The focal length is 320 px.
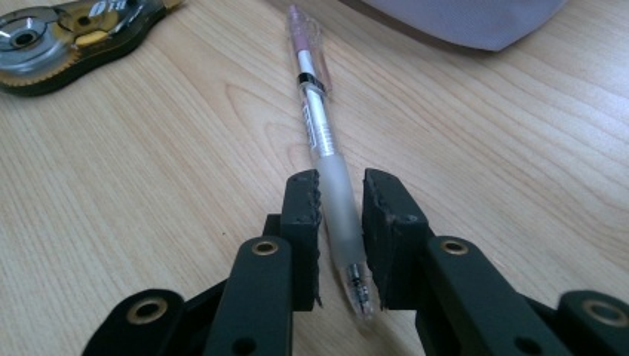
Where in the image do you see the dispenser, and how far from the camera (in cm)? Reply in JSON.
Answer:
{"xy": [67, 28], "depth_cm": 15.4}

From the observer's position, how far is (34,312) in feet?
0.346

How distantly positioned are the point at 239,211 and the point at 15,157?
10.4 centimetres

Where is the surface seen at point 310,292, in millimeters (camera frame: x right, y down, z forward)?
(-1, 26, 73)

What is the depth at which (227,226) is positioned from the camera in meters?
0.116

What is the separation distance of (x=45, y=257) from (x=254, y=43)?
0.126 meters

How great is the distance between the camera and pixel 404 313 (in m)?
0.093

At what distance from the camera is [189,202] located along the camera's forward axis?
121 millimetres

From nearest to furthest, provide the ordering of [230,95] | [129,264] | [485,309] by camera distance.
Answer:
[485,309] < [129,264] < [230,95]

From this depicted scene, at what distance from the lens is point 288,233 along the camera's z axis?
6.9 centimetres

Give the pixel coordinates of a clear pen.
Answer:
[319, 126]

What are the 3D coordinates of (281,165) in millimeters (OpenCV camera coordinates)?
(-13, -5, 126)

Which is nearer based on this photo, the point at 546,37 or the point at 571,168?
the point at 571,168

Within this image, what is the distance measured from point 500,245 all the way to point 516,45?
0.101 metres

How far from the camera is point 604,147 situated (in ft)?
0.398

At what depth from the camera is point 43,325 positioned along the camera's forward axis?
0.339 feet

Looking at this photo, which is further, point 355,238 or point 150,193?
point 150,193

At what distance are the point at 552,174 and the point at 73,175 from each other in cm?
18.6

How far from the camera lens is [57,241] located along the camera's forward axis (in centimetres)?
11.7
